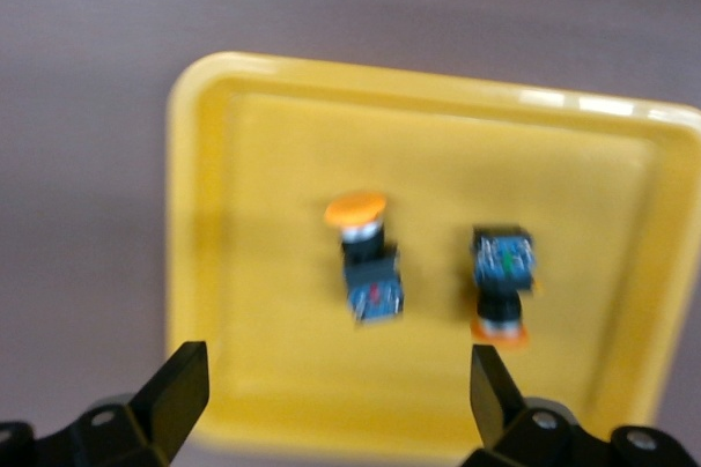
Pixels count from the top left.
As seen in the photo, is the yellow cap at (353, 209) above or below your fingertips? In the photo, the yellow cap at (353, 209) is above the fingertips.
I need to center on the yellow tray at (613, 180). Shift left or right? Hmm, right.
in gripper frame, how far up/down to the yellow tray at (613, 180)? It's 0.050 meters up in the gripper's frame.
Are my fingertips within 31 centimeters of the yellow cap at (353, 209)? yes
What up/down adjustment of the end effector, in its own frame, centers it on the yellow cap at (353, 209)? The gripper should go 0.034 meters up.
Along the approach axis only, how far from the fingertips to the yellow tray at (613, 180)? 0.143 meters forward.
